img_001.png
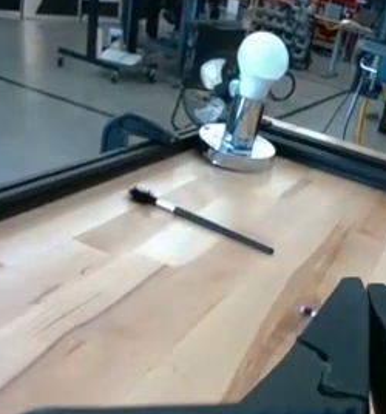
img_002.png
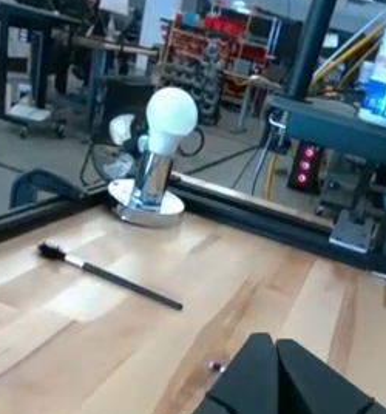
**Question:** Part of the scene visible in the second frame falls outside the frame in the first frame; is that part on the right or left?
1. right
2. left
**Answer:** 1

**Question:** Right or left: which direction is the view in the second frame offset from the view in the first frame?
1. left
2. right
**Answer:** 2

